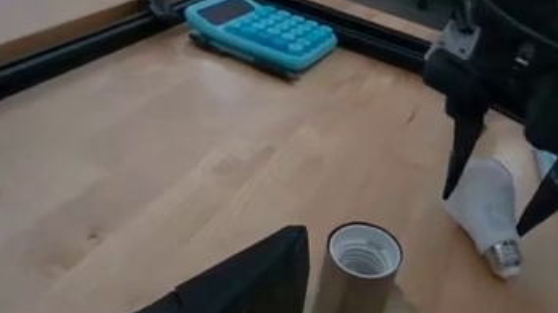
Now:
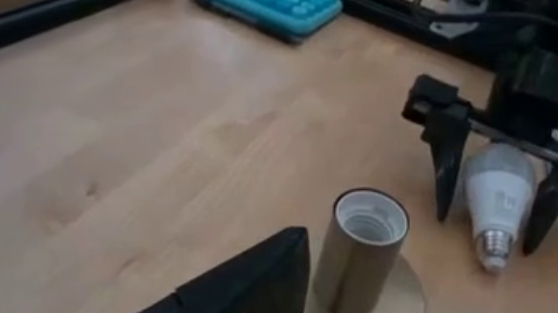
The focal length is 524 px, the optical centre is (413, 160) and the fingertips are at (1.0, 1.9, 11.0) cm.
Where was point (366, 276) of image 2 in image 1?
[363, 309]
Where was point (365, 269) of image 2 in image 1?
[362, 302]
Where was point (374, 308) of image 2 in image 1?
out of view
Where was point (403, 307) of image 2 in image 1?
out of view
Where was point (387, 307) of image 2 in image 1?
out of view
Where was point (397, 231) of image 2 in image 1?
[391, 263]
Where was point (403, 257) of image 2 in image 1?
[399, 288]
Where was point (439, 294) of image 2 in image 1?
out of view
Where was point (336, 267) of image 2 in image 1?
[332, 300]
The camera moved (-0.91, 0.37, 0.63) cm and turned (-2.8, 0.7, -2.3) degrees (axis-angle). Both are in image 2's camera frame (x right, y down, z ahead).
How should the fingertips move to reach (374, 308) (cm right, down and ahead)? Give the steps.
Same point in image 1: out of view, so can't triangulate
Estimated depth ≈ 30.7 cm
Right of the camera = (x − centre x) × depth ÷ focal length = (374 − 413) × 30.7 ÷ 524 = -2.3 cm
Down from the camera = (y − centre y) × depth ÷ focal length = (308 − 160) × 30.7 ÷ 524 = 8.7 cm
From the fingertips = (right, down, depth) − fingertips = (-2.3, 8.7, 30.7) − (1.0, 1.9, 11.0) = (-3.3, 6.8, 19.7) cm
Between the fingers? no
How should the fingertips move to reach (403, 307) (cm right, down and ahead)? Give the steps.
Same point in image 1: out of view, so can't triangulate
Estimated depth ≈ 31.6 cm
Right of the camera = (x − centre x) × depth ÷ focal length = (403 − 413) × 31.6 ÷ 524 = -0.6 cm
Down from the camera = (y − centre y) × depth ÷ focal length = (307 − 160) × 31.6 ÷ 524 = 8.9 cm
From the fingertips = (right, down, depth) − fingertips = (-0.6, 8.9, 31.6) − (1.0, 1.9, 11.0) = (-1.6, 7.0, 20.6) cm
Between the fingers? no
